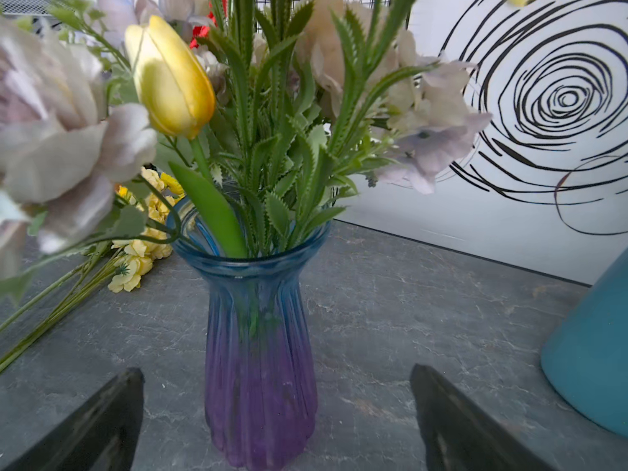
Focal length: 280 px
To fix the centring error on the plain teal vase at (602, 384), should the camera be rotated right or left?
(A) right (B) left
(A) right
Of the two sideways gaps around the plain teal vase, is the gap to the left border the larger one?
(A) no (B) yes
(B) yes
